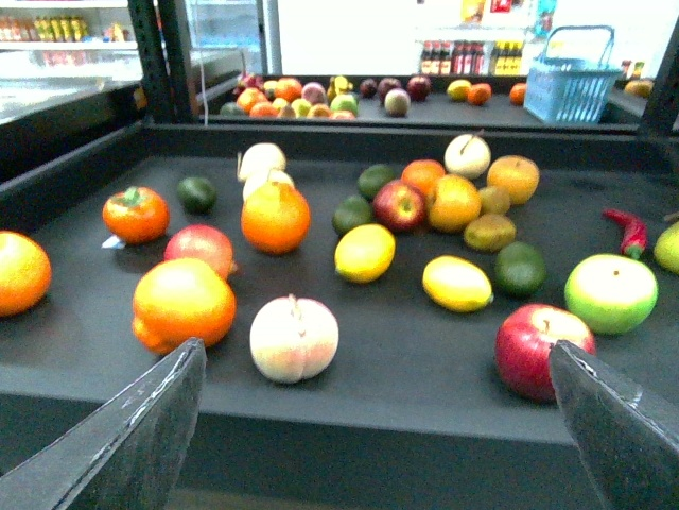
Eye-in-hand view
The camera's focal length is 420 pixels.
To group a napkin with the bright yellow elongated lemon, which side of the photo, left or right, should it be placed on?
Right
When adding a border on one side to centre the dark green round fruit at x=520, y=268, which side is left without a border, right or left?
Left
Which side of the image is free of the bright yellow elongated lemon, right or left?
Left
